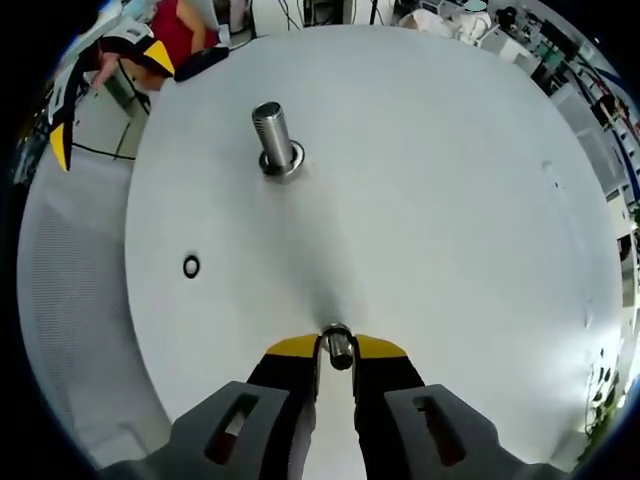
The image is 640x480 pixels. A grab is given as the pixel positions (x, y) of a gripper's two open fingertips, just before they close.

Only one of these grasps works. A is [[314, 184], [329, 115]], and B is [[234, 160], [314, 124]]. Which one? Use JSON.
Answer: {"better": "B", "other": "misses"}

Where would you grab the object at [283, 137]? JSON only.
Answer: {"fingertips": [[240, 140], [315, 145]]}

